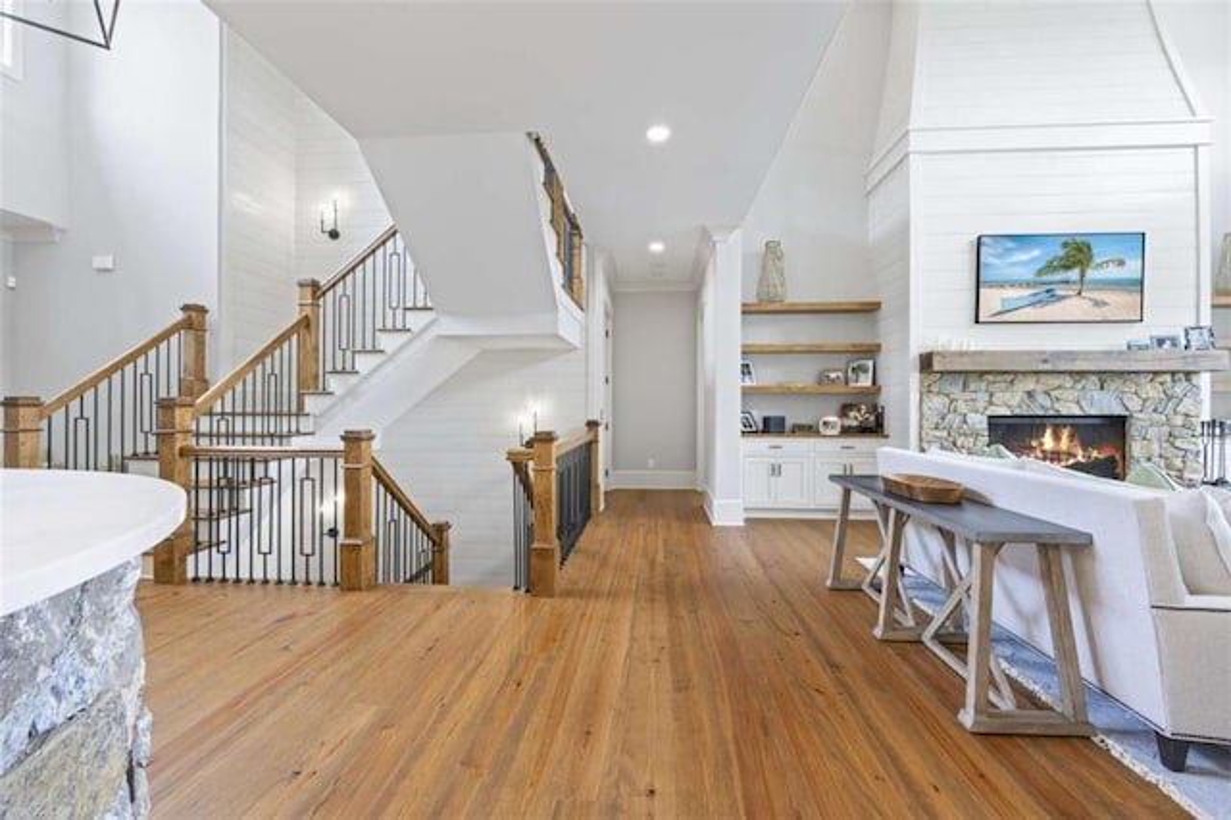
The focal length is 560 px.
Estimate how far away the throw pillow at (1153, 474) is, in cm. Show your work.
Edges: (1125, 476), (1181, 487)
Actual size ≈ 23.5 cm
Apparent size = √((1181 - 1125)² + (487 - 476)²) = 57 px
Depth = focal length × actual size / apparent size = 560 × 23.5 / 57 = 230.9 cm
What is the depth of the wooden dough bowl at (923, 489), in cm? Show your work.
Edges: (881, 481), (963, 496)
Actual size ≈ 38.7 cm
Apparent size = √((963 - 881)² + (496 - 481)²) = 83 px
Depth = focal length × actual size / apparent size = 560 × 38.7 / 83 = 261.1 cm
